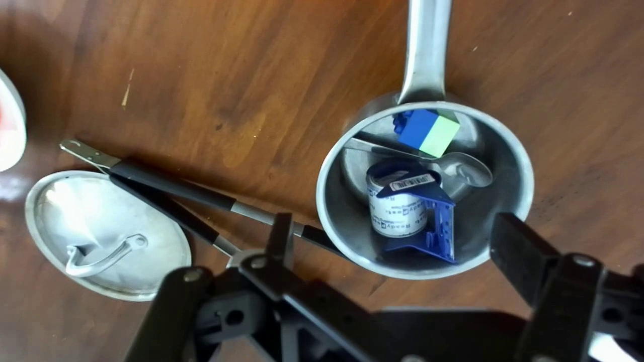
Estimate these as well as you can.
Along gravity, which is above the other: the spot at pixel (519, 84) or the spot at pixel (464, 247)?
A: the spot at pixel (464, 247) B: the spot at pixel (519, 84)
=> A
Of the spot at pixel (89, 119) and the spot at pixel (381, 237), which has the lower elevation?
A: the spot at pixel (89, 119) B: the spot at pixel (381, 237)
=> A
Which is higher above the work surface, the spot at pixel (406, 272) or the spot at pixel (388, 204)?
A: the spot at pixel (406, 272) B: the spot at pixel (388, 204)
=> A
